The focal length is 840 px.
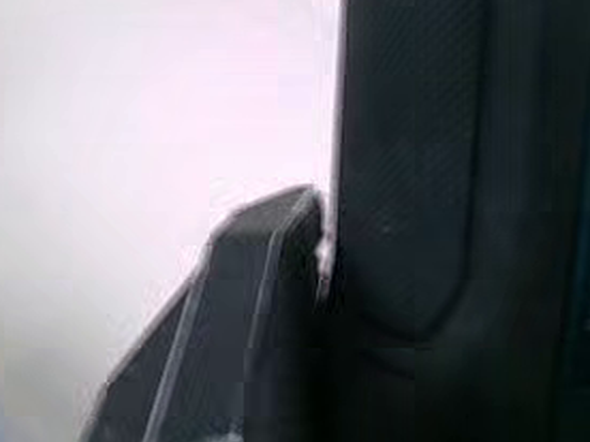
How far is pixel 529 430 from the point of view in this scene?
0.072 m

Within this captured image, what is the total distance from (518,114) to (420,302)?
0.019 meters

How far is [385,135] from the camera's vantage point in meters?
0.071

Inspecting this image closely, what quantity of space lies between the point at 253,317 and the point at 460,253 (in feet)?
0.058

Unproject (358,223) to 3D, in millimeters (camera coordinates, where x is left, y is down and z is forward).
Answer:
(-6, 0, 75)

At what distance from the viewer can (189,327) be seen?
0.069 metres

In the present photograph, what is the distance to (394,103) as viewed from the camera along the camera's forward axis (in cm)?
7.0

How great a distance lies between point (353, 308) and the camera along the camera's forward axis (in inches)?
3.04

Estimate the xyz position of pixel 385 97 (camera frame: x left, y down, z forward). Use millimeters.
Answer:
(-8, -11, 70)

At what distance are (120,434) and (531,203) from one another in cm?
3.5

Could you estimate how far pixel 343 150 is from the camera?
0.076 metres

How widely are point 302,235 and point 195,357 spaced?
19 millimetres

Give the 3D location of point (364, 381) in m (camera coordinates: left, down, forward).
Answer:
(-0.007, 0.015, 0.078)

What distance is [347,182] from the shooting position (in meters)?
0.075

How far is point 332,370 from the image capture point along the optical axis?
0.266 ft

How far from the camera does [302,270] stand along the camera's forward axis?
8.0cm
